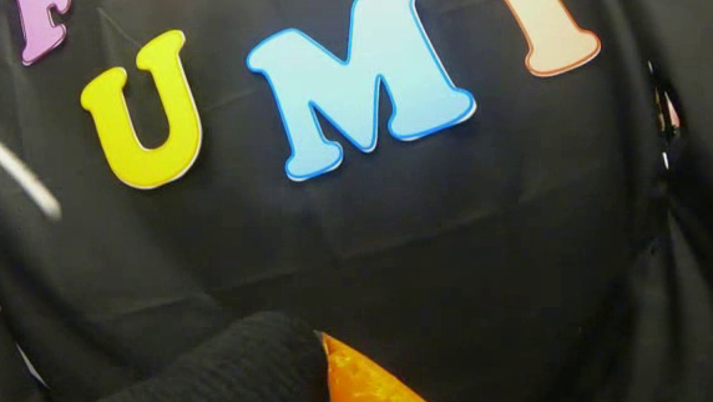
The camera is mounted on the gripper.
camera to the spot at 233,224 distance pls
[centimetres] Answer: 69.9
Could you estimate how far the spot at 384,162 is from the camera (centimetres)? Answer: 65.2
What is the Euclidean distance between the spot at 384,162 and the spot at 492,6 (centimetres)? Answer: 36.8
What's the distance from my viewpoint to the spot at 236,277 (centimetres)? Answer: 70.6
